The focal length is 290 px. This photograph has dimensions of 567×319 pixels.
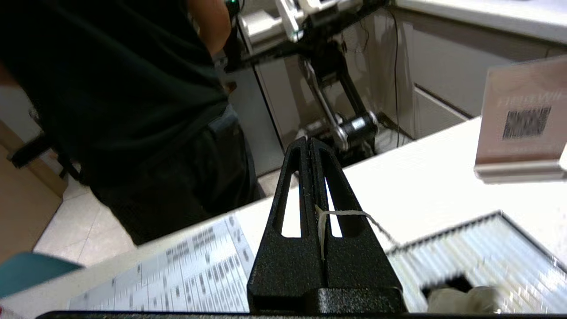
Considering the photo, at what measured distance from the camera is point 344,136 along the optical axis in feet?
3.903

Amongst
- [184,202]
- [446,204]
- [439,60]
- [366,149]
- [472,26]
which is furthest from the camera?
[366,149]

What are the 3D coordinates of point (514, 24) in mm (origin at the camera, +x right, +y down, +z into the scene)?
(615, -372, 764)

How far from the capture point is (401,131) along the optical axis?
1655mm

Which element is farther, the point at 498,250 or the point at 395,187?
the point at 395,187

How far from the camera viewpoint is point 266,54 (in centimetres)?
120.1

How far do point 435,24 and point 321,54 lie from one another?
0.438 meters

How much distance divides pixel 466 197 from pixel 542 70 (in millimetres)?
170

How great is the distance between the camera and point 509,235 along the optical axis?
0.186 meters

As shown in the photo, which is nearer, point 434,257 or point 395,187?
point 434,257

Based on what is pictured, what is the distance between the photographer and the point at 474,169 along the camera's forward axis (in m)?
0.414

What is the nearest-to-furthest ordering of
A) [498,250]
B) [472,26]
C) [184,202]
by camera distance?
1. [498,250]
2. [184,202]
3. [472,26]

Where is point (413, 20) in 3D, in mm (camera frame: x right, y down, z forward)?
(533, -594, 1185)

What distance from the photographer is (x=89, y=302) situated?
16.32 inches

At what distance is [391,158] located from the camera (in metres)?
0.483

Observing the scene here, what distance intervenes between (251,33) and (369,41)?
25.87 inches

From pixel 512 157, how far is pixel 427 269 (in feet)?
1.022

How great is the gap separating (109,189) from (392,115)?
60.97 inches

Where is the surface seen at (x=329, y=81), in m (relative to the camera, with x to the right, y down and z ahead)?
(0.195, -0.361, 1.267)

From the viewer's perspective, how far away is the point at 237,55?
1178 millimetres

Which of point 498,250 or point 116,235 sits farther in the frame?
point 116,235

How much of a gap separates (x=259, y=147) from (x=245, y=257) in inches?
56.78

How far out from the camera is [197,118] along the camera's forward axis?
578 millimetres
